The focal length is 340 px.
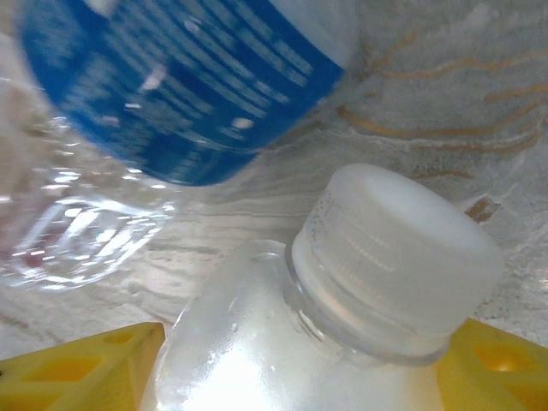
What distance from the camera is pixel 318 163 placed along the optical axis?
11.0cm

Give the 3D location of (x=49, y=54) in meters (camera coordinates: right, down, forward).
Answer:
(-0.045, -0.030, 0.065)

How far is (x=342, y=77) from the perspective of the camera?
0.101 meters

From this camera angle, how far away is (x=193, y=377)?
72 mm

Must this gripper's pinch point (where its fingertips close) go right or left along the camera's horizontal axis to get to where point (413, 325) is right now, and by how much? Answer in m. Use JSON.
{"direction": "right", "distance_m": 0.027}

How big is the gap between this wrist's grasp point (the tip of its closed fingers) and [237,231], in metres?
0.048

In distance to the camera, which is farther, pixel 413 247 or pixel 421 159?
pixel 421 159

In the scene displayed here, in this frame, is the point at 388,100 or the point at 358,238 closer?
the point at 358,238

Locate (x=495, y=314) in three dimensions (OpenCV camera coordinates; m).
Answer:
(0.065, 0.032, 0.097)

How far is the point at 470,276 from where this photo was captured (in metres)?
0.068

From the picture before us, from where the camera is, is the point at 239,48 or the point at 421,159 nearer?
the point at 239,48

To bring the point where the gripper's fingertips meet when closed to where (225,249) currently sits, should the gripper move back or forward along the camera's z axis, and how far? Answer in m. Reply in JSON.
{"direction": "forward", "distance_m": 0.043}

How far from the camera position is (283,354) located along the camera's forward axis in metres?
0.068

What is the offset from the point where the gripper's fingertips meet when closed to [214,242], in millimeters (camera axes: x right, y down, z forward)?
(-26, -20, 44)

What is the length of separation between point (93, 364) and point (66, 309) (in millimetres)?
163

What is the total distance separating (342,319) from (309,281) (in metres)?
0.010

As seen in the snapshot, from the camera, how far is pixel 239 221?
130 mm

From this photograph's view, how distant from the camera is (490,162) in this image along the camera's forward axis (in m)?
0.089

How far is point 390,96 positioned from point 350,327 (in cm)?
6.6

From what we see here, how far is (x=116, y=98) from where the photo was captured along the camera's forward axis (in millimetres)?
66

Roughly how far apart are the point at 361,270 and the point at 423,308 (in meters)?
0.014

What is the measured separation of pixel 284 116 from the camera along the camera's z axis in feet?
0.245

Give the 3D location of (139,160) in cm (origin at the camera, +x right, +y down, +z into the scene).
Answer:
(-3.0, -1.0, 7.3)

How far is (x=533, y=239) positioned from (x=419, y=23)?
0.066m

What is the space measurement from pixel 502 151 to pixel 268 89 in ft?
0.214
